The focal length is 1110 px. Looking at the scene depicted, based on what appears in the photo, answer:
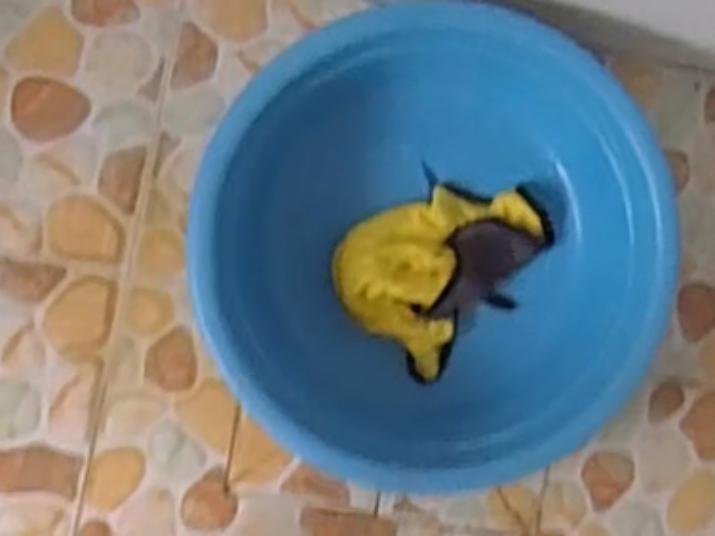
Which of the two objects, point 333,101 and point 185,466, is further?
point 185,466

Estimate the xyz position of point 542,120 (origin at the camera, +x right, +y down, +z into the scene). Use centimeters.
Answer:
(17.3, -13.8, 102.6)

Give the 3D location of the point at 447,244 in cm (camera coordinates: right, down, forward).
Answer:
(8.5, -2.2, 104.3)

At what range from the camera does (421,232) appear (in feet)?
3.409

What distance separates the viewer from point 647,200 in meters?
0.941

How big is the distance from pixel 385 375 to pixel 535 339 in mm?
147

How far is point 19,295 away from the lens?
1.058 m

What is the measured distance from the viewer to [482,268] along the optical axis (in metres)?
1.035

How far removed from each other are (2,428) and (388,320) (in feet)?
1.215

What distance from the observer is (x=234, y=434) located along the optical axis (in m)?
1.066

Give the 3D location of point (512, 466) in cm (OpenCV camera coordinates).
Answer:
(14.7, 18.8, 105.0)

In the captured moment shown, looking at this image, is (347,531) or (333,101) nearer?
(333,101)

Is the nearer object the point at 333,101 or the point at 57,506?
the point at 333,101

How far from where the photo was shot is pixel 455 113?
1029 mm

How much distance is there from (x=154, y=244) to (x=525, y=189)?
0.357 meters

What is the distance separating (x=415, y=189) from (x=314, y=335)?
6.70 inches

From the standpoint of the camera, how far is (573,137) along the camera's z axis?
101.8 cm

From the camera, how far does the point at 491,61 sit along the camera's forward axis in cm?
96.6

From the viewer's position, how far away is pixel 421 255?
40.89 inches

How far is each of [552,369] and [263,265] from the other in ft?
0.929

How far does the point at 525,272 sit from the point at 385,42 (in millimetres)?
272
